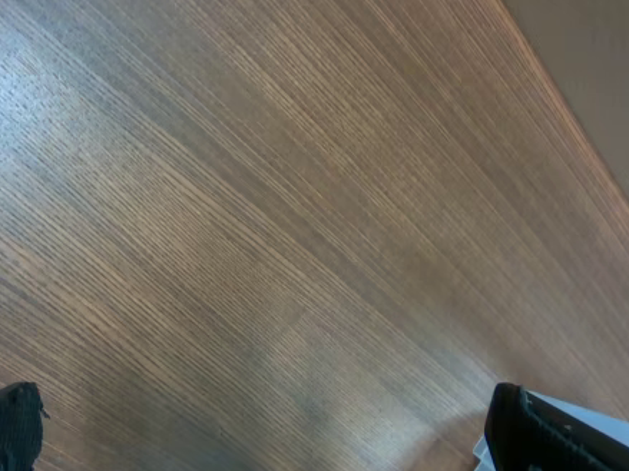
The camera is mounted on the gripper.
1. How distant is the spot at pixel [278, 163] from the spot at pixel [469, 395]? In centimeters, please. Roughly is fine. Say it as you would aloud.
twenty-five centimetres
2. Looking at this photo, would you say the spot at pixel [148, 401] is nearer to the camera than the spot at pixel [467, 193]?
yes
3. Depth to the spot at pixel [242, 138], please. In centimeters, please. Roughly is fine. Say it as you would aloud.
twenty-nine centimetres
